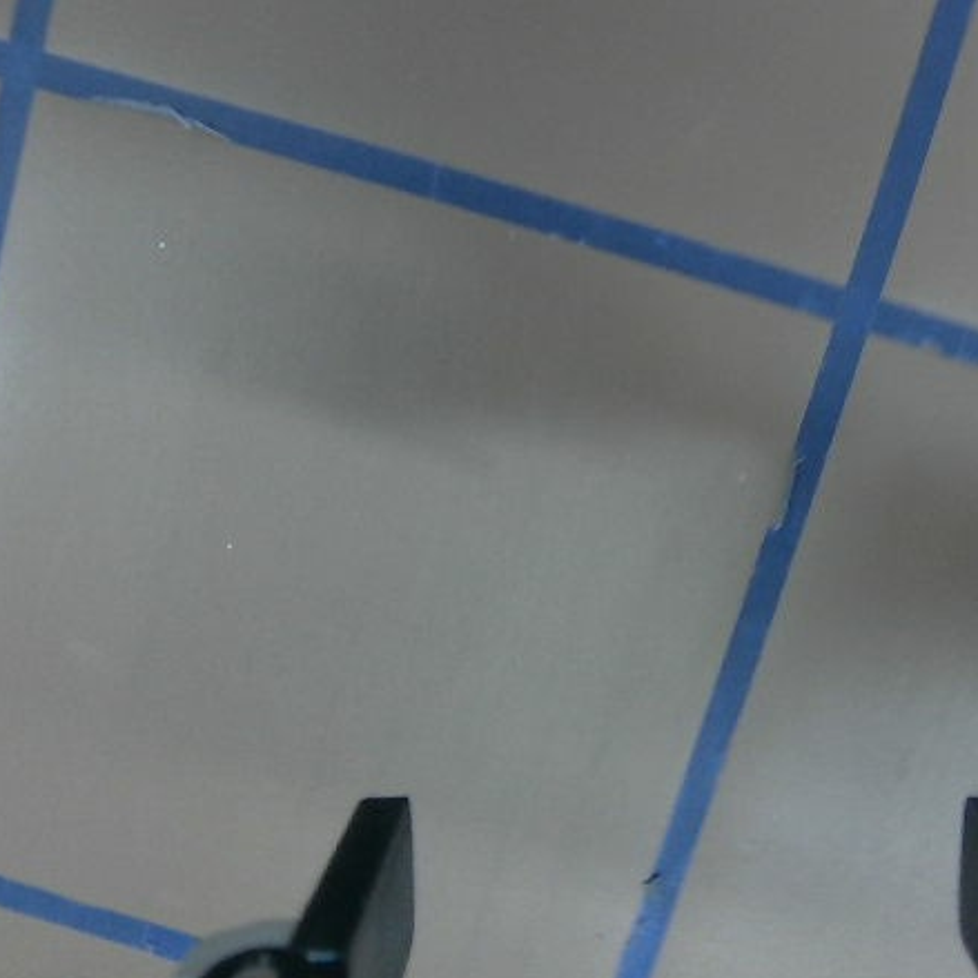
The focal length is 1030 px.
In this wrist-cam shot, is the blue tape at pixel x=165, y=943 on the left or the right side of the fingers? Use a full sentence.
To grasp the blue tape at pixel x=165, y=943, the jaws have to slide left.
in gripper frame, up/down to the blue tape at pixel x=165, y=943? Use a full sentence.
Relative to where the jaws point in the wrist view, the blue tape at pixel x=165, y=943 is 11.3 cm down.
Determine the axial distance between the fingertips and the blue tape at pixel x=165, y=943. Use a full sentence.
To be level with the blue tape at pixel x=165, y=943, the gripper must still advance 15.6 cm.
